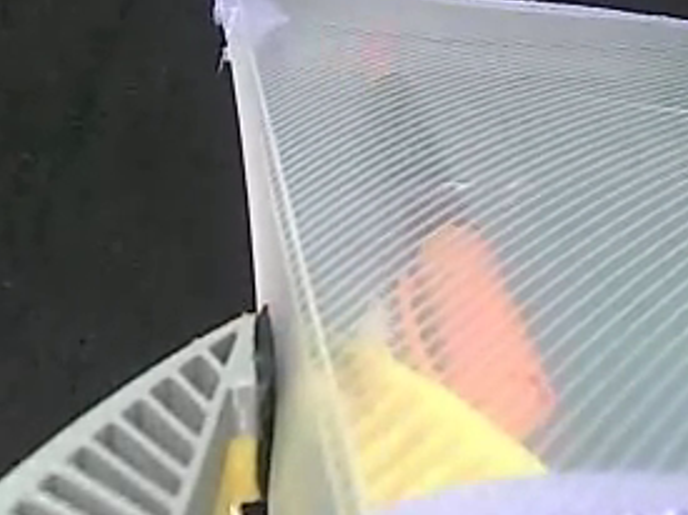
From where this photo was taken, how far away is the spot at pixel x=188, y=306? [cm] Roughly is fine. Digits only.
28

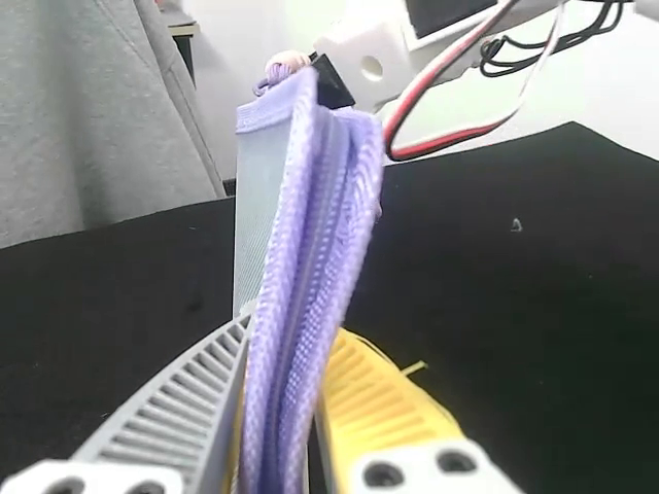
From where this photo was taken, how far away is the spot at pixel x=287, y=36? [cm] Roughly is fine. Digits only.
148

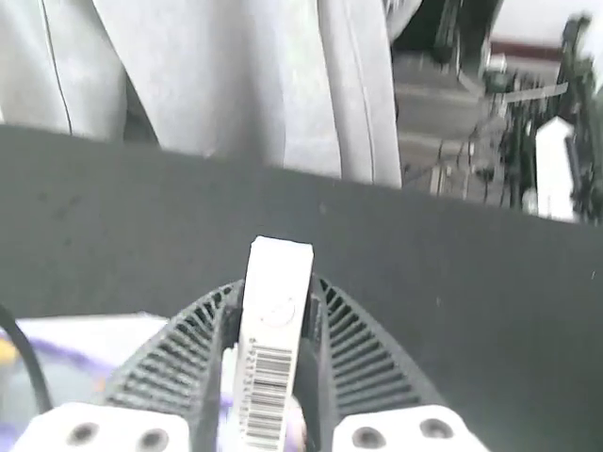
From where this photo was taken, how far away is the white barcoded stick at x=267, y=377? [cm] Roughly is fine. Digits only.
13

